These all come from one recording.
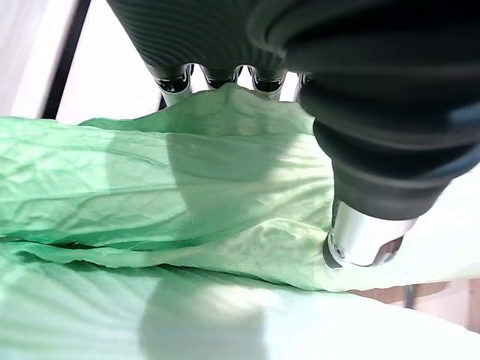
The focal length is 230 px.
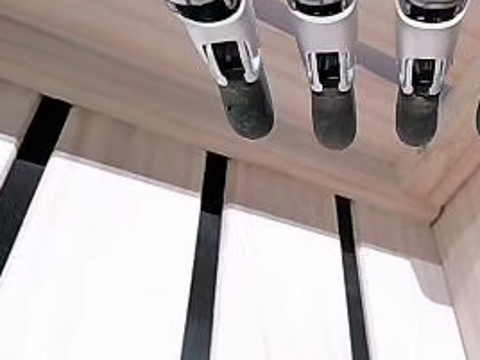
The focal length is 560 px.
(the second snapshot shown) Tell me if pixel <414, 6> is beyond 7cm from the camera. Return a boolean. True
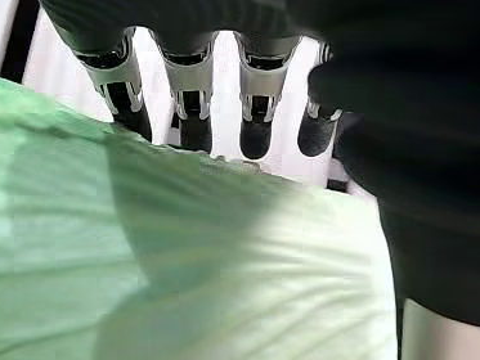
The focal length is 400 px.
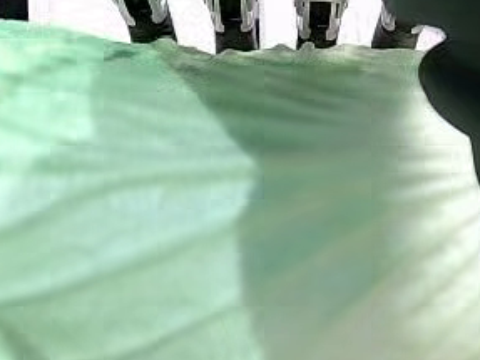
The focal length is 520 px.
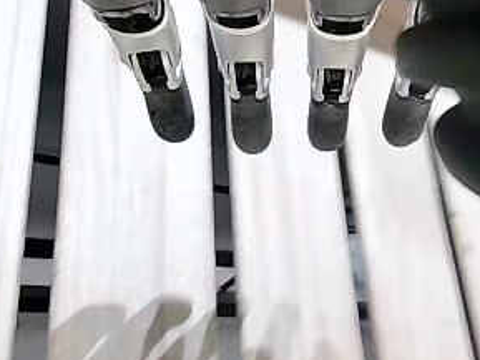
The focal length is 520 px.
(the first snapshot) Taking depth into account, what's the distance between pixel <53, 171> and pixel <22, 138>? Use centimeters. About 2.3cm
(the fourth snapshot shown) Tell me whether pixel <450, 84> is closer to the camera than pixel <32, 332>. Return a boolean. True
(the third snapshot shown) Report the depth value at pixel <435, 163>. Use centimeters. About 5.9cm
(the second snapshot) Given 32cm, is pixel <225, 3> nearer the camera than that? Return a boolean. True
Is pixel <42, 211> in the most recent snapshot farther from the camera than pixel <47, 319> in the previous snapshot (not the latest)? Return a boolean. True
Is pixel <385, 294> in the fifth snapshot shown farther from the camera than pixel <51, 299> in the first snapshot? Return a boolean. True
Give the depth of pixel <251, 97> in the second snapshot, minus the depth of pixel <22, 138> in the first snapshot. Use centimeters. 5.4cm
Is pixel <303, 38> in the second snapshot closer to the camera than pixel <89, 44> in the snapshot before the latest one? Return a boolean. False
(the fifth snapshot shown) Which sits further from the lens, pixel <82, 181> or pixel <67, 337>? Pixel <82, 181>
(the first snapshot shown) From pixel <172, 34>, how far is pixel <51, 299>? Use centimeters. About 10.8cm
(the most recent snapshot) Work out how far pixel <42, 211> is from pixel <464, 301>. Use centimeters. About 25.6cm
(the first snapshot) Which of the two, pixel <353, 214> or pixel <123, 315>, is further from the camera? Pixel <123, 315>
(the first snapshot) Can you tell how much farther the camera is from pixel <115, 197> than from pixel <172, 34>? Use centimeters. About 3.6cm
